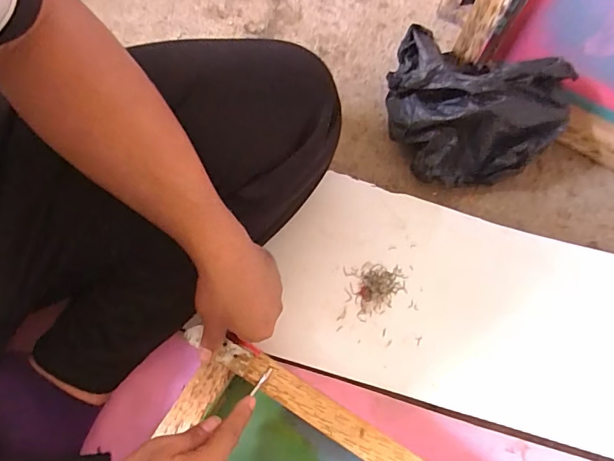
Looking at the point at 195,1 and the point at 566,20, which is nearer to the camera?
the point at 566,20

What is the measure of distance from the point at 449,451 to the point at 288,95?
41.0 cm

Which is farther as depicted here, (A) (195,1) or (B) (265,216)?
(A) (195,1)

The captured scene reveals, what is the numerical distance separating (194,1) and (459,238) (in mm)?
509

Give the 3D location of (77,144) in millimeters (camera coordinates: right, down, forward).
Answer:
(-175, -66, 342)

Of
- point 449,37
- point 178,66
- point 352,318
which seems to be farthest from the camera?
point 449,37

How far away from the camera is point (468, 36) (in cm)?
54.9

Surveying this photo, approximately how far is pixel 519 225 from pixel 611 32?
224mm

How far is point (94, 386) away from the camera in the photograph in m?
0.462

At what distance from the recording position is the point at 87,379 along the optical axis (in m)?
0.459

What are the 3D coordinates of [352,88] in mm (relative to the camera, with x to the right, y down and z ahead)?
(64, -198, 631)

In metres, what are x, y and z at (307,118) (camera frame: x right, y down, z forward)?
(0.000, -0.108, 0.435)

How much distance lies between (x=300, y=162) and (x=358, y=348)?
0.746ft

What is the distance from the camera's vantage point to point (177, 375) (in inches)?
20.19

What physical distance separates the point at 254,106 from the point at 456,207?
29.4cm

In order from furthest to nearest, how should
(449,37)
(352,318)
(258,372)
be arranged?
(449,37) > (352,318) > (258,372)

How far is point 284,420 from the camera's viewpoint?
1.635 feet

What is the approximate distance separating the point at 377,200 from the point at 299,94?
0.185 m

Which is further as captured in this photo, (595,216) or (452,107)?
(595,216)

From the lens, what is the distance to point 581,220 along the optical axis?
574 millimetres

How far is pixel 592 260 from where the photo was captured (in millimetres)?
550

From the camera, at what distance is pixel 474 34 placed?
0.538 m

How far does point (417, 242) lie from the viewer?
21.84 inches
